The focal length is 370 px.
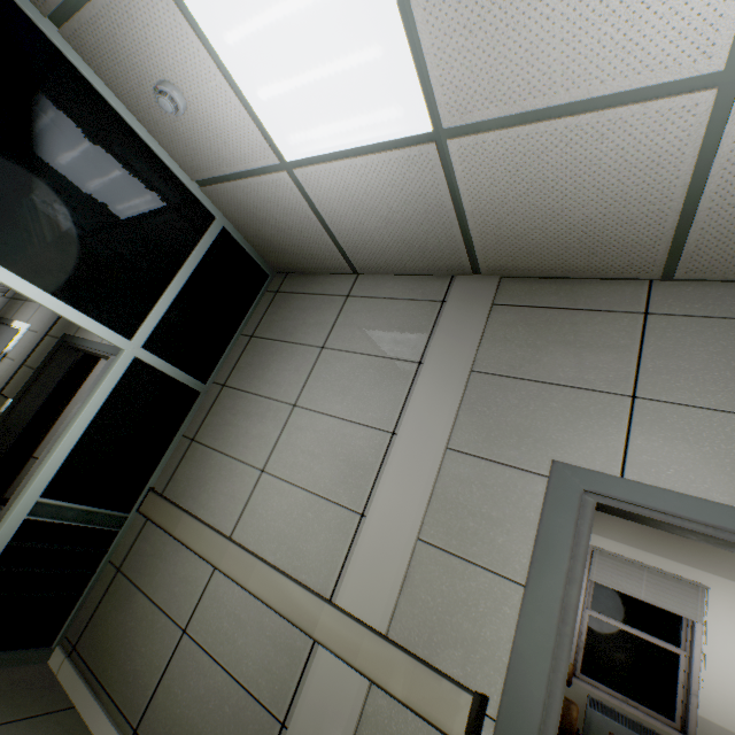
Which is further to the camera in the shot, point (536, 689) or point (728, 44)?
point (536, 689)

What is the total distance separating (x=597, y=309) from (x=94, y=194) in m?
3.07

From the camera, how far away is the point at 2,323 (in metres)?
6.32

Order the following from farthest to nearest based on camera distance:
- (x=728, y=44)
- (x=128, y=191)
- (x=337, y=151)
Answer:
1. (x=128, y=191)
2. (x=337, y=151)
3. (x=728, y=44)

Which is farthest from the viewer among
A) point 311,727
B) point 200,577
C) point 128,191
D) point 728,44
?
point 128,191

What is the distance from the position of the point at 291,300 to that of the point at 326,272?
0.40m

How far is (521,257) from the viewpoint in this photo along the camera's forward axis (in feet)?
7.14

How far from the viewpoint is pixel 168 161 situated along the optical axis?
258 cm

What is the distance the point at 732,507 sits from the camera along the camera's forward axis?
4.64ft

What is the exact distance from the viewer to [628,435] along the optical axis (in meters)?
1.69

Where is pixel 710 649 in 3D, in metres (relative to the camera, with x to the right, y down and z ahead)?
(4.25, 3.49, 4.55)

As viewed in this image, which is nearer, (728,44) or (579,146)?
(728,44)

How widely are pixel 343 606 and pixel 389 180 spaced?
2251 mm

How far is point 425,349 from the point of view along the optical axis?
238cm

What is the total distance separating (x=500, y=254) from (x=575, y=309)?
54cm

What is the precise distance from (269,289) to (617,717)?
6562mm

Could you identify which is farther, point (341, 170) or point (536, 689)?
point (341, 170)

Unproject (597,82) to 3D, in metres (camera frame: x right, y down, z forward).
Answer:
(0.82, -1.02, 1.32)

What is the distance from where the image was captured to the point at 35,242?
6.84 feet

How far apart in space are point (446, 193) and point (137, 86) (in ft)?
6.24

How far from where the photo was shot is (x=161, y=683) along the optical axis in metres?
2.05

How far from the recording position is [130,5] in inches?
67.7

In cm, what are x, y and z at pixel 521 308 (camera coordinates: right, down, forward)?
(94, -36, 224)
